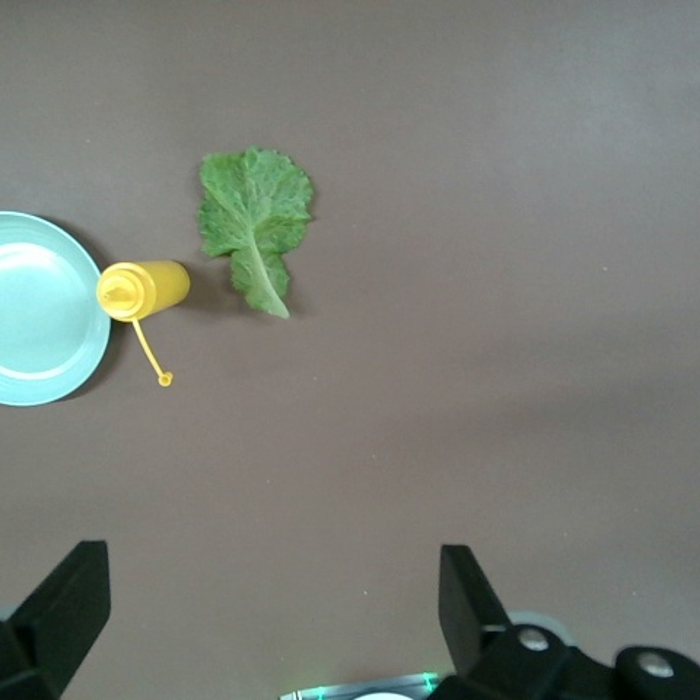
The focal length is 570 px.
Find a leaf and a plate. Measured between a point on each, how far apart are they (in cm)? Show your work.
Leaf: pixel (253, 215), depth ≈ 55.7 cm
Plate: pixel (13, 324), depth ≈ 58.8 cm
Gap in the image plane ≈ 27.6 cm
Depth gap = 58.8 - 55.7 = 3.1 cm
Total distance = √(gap in the image plane² + depth gap²) = √(27.6² + 3.1²) = 27.8 cm
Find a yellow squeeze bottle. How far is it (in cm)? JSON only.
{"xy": [133, 290], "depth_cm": 44.0}
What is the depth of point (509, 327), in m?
0.599
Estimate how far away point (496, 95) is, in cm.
55.4
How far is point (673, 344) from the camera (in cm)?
60.3
